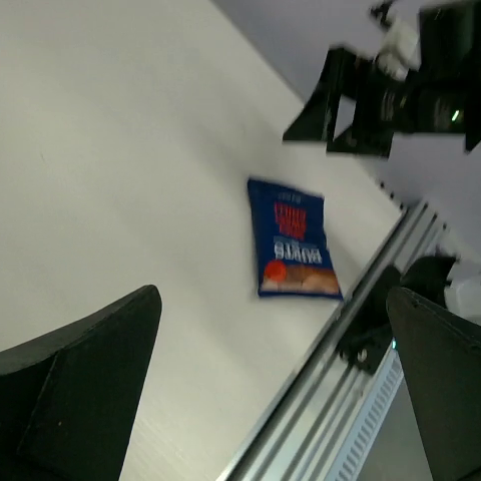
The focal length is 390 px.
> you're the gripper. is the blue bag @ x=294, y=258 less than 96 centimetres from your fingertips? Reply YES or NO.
YES
